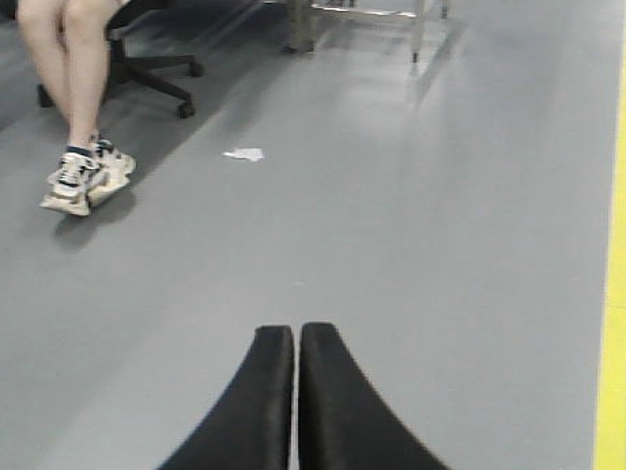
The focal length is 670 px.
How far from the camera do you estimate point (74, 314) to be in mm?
1601

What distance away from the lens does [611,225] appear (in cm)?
183.6

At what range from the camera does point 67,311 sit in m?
1.61

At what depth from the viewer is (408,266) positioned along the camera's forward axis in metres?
1.72

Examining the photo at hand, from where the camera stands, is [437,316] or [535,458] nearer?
[535,458]

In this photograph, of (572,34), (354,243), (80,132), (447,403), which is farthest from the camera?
(572,34)

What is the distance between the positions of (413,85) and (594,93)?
2.156 ft

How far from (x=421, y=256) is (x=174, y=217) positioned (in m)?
0.71

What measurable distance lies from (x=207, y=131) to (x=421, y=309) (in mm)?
1129

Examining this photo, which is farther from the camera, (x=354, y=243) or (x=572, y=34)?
(x=572, y=34)

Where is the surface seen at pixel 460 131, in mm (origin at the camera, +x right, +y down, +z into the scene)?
(501, -353, 2287)

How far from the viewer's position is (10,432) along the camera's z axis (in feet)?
4.37

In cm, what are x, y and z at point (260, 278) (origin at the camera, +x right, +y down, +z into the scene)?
(-13.2, 11.0, 169.1)

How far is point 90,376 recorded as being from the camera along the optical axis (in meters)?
1.45

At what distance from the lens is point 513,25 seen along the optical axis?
310.9 centimetres

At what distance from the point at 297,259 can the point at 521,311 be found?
0.56m

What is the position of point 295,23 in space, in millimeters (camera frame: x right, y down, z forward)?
(-73, -913, 2867)

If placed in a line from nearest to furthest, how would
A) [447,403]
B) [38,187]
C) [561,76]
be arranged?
[447,403] → [38,187] → [561,76]

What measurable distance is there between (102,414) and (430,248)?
0.90 meters

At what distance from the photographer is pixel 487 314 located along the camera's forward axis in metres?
1.57

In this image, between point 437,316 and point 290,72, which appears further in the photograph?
point 290,72

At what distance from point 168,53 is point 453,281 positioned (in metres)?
1.89

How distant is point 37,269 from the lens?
174.2 cm
